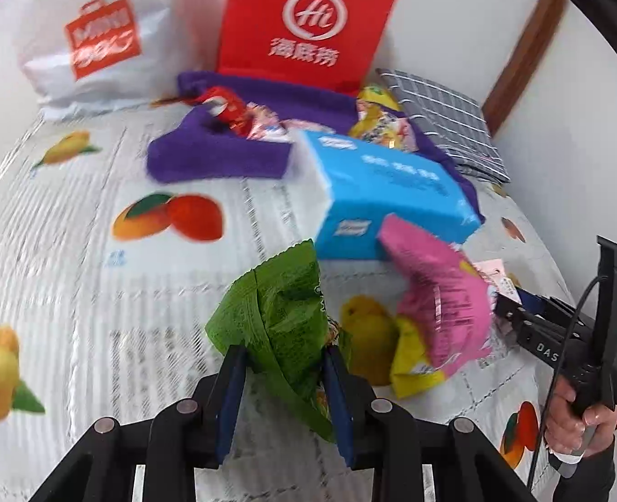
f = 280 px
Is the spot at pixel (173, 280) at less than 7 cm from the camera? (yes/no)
no
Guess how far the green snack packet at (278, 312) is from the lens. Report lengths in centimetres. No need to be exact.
around 11 cm
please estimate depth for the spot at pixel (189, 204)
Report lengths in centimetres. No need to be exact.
around 20 cm
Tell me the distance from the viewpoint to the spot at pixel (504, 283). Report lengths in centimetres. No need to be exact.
around 24 cm
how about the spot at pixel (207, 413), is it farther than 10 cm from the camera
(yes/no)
no
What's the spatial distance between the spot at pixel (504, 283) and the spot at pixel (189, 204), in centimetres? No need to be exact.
around 30 cm
